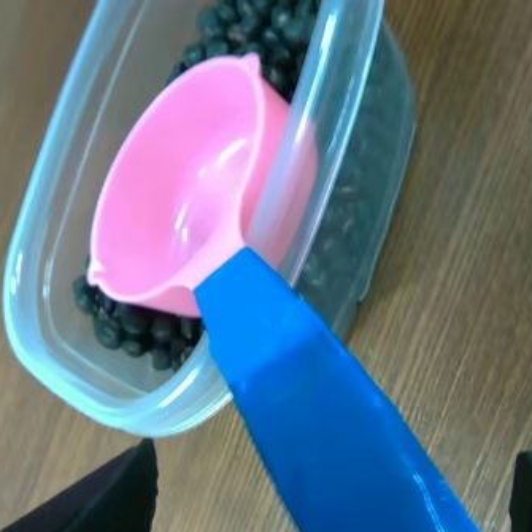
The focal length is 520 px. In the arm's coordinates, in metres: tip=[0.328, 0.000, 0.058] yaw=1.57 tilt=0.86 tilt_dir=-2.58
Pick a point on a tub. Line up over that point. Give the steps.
Tub: at (37, 343)
Spot straight below the gripper: (341, 473)
Error right in the picture ≈ -0.113 m
Error up in the picture ≈ 0.032 m
Picture right, in the arm's axes = (cos(yaw), sin(yaw)) = (cos(1.57), sin(1.57)) = (0.001, 1.000)
Picture up, in the arm's axes = (-sin(yaw), cos(yaw)) = (-1.000, 0.001)
Move = error right × picture right + error up × picture up = -0.113 × (0.001, 1.000) + 0.032 × (-1.000, 0.001) = (-0.032, -0.113) m
Goal = tip + move = (0.328, 0.000) + (-0.032, -0.113) = (0.296, -0.113) m
Distance to move = √((-0.032)² + (-0.113)²) = 0.117 m
Lined up to begin with (within 0.02 m)? 0.117 ≥ 0.02, so no
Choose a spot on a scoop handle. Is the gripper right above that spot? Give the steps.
Scoop handle: at (315, 396)
Spot straight below the gripper: (341, 473)
Error right in the picture ≈ 0.003 m
Error up in the picture ≈ 0.013 m
Picture right, in the arm's axes = (cos(yaw), sin(yaw)) = (cos(1.57), sin(1.57)) = (0.001, 1.000)
Picture up, in the arm's axes = (-sin(yaw), cos(yaw)) = (-1.000, 0.001)
Move = error right × picture right + error up × picture up = 0.003 × (0.001, 1.000) + 0.013 × (-1.000, 0.001) = (-0.013, 0.003) m
Goal = tip + move = (0.328, 0.000) + (-0.013, 0.003) = (0.315, 0.003) m
Distance to move = √((-0.013)² + 0.003²) = 0.013 m
Lined up (within 0.02 m)? 0.013 < 0.02, so yes
